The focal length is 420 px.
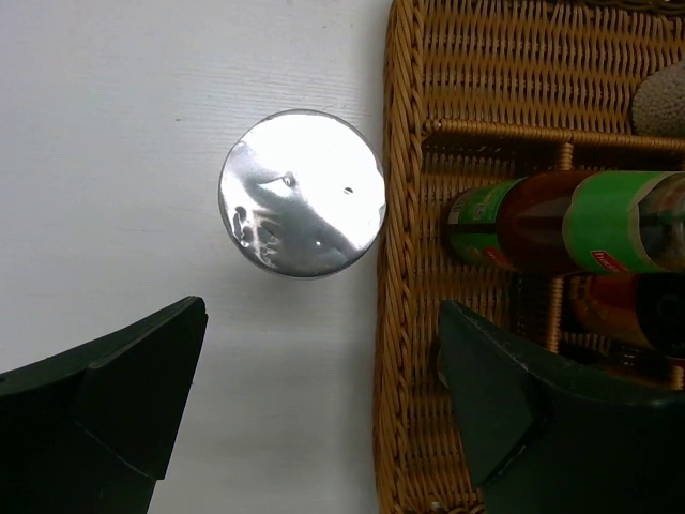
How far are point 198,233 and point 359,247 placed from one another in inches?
6.67

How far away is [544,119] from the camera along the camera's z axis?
0.984ft

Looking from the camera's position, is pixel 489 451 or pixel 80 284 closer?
pixel 489 451

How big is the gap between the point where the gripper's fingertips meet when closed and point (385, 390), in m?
0.115

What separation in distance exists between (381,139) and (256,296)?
0.138 metres

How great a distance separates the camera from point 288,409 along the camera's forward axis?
0.294m

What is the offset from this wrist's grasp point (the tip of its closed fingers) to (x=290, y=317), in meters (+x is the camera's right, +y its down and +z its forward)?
(-0.025, 0.022, 0.141)

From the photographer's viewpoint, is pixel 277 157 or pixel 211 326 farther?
pixel 211 326

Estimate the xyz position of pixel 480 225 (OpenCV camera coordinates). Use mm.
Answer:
(80, -20, 231)

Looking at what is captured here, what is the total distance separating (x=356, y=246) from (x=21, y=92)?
258 mm

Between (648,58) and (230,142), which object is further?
(648,58)

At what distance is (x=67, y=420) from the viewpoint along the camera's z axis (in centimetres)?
7.6

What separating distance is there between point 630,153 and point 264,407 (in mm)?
294

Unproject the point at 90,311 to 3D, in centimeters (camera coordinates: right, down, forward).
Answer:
(-16.1, 3.3, 27.5)

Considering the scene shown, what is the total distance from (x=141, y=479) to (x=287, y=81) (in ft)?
0.820

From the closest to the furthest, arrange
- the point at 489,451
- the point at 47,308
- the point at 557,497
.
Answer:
the point at 557,497 < the point at 489,451 < the point at 47,308

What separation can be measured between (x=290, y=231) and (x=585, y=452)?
10.2 centimetres

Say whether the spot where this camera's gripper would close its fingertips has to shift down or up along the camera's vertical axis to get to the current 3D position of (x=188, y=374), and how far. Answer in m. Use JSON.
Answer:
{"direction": "down", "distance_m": 0.020}

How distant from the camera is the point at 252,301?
287 mm

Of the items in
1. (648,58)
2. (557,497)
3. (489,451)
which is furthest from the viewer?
(648,58)

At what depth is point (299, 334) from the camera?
292 mm

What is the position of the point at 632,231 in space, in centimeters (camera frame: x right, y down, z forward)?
(10.0, -1.0, 13.9)

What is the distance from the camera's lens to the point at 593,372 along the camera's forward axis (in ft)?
0.275

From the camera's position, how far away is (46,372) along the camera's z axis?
0.082m

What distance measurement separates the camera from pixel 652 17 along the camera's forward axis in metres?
0.303

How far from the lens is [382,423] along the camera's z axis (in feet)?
0.806

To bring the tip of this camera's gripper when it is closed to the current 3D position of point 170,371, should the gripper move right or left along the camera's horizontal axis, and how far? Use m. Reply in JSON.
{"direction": "left", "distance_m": 0.042}
